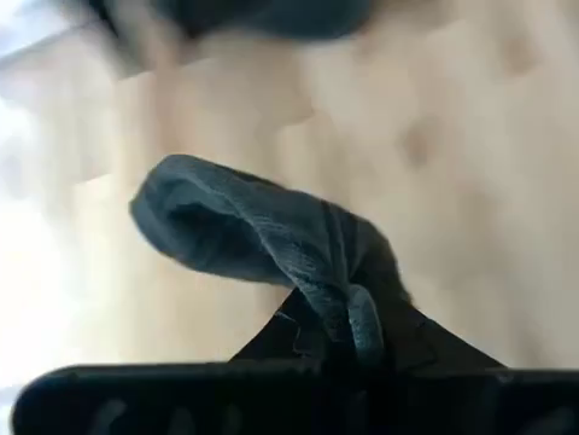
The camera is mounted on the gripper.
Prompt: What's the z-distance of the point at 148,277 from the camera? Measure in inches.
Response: 14.0 in

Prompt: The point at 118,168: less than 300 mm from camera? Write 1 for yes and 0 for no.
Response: 0

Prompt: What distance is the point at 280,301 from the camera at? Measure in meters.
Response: 0.323 m

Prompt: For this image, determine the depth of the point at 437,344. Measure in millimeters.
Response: 63 mm

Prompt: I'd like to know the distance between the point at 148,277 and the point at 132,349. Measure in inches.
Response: 2.5 in

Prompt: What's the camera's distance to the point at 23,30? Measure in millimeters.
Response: 456 mm

